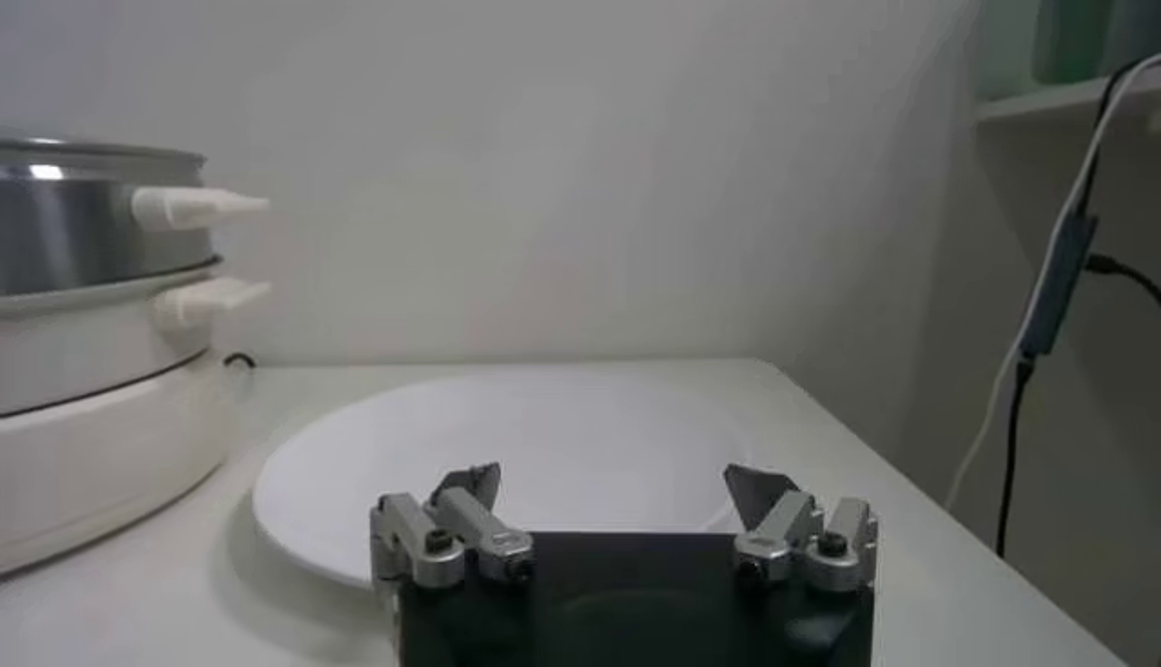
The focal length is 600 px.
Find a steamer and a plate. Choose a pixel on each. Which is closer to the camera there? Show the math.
Steamer: pixel (91, 365), depth ≈ 32.0 cm
Plate: pixel (546, 454), depth ≈ 45.1 cm
Comparison: 32.0 < 45.1
Answer: steamer
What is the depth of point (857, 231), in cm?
67.2
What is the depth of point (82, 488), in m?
0.32
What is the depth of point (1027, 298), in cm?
69.9
